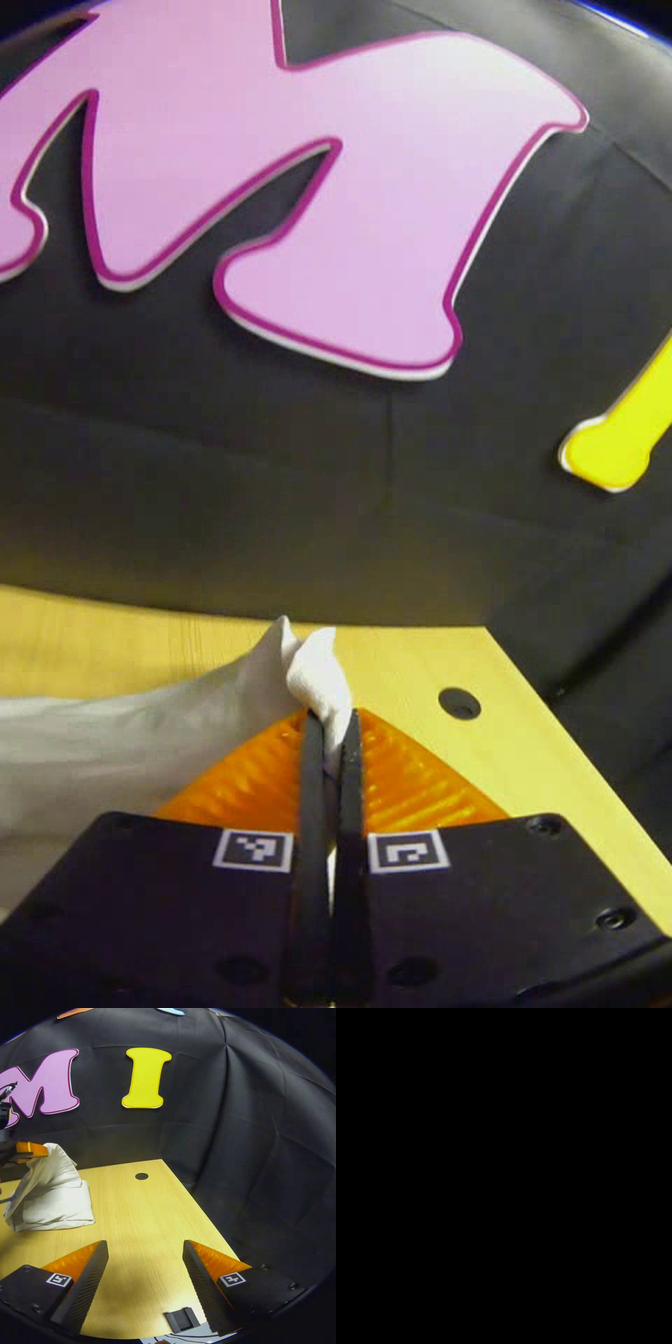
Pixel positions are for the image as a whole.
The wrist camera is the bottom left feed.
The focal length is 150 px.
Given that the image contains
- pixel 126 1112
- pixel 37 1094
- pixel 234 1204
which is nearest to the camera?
pixel 37 1094

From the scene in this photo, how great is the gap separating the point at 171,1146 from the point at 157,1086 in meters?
0.352

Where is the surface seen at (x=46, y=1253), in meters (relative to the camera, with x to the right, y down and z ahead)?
(-0.310, 0.237, 0.244)

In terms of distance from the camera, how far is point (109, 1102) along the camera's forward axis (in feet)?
1.536

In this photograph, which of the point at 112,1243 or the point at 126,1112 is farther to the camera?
the point at 126,1112

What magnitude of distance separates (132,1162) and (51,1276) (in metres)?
0.709

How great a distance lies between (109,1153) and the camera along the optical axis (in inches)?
25.17

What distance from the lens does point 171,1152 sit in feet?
2.550

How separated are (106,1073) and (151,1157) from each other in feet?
1.665

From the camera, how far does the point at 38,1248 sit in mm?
244

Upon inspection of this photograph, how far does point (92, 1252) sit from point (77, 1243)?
0.972 feet

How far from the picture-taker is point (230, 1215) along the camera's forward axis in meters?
0.781

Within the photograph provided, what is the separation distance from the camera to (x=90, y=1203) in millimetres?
434

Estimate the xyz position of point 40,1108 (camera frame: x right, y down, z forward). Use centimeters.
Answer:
(-44.6, -28.8, 33.8)

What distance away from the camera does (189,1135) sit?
72.7 cm

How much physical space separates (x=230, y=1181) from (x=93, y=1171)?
682 mm

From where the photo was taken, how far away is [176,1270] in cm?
28.8

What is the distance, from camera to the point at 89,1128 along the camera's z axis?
50.9cm

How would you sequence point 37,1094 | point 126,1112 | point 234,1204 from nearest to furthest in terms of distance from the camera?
point 37,1094 → point 126,1112 → point 234,1204

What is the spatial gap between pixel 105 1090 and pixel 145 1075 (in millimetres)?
164

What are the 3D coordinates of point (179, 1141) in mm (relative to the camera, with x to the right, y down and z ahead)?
(62, -197, 741)

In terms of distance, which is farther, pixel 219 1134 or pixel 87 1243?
pixel 219 1134

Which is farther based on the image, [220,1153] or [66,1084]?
[220,1153]
